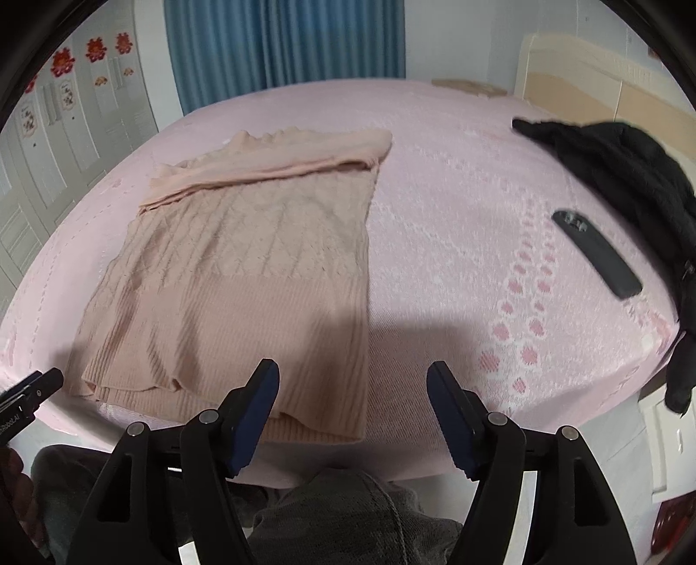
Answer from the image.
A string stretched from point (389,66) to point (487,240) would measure 217.0 cm.
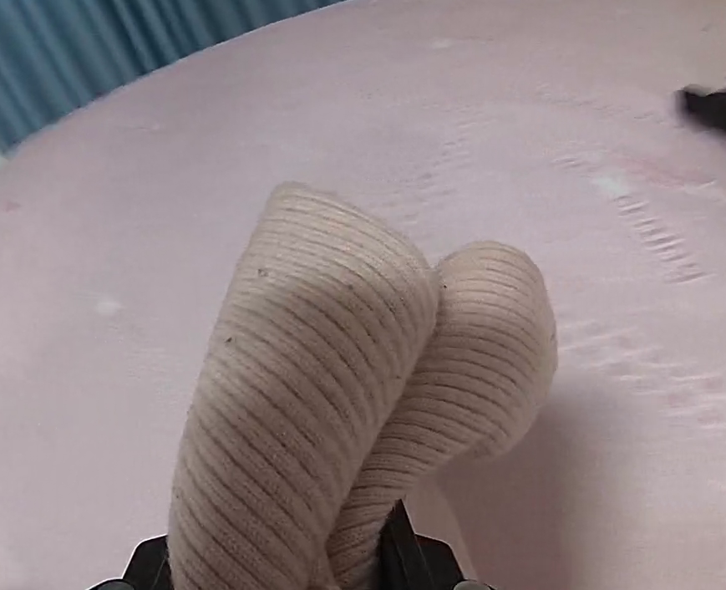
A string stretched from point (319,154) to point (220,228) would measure 16.0 cm.
